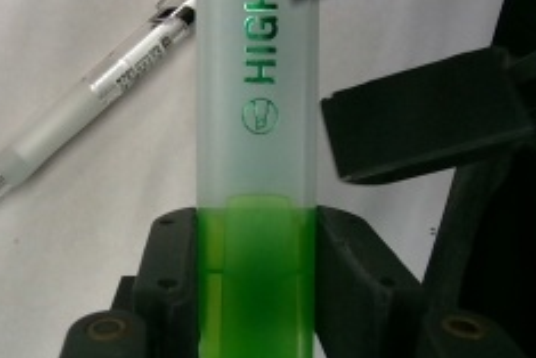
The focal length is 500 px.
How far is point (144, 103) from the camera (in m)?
0.169
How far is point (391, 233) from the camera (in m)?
0.186
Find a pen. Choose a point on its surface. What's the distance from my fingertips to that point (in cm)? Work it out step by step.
Where the fingertips would meet: pixel (256, 247), depth ~ 11.4 cm
Pen: pixel (58, 121), depth ~ 15.7 cm
Forward = object depth - fingertip depth = 15.7 - 11.4 = 4.3 cm
Right of the fingertips ~ -5.9 cm
Down from the fingertips ~ -3.7 cm
Straight-line distance = sqrt(forward**2 + right**2 + down**2) = sqrt(4.3**2 + (-5.9)**2 + (-3.7)**2) = 8.2 cm
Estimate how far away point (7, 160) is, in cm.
15.3
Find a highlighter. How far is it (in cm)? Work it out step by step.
Pixel: (256, 26)
Opposite edges: (199, 171), (313, 171)
Span in pixels = 313 - 199 = 114 px
Actual span ~ 2.0 cm
Depth = focal length * actual span / span in pixels = 500 * 2.0 / 114 = 8.8 cm
